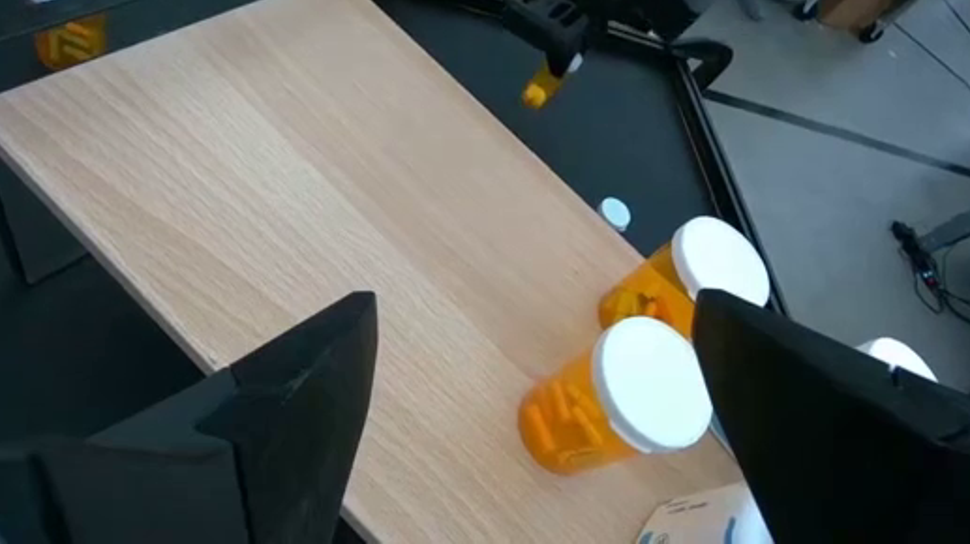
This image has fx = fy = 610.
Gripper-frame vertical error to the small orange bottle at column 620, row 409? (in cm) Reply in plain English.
The gripper's vertical error to the small orange bottle at column 620, row 409, expressed in its own frame, is 7.0 centimetres down.
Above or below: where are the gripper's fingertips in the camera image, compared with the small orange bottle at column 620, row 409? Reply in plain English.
The gripper's fingertips appear above the small orange bottle at column 620, row 409 in the camera image.
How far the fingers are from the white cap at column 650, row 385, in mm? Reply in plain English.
The separation between the fingertips and the white cap at column 650, row 385 measures 109 millimetres.
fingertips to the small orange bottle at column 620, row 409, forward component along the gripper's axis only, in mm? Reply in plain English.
The remaining forward travel before the fingers are even with the small orange bottle at column 620, row 409 is 61 millimetres.
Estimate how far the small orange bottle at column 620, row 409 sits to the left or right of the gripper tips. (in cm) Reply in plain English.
The arm's lateral step to align the jaws with the small orange bottle at column 620, row 409 is 3.5 centimetres right.
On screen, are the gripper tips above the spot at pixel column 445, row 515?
Yes.
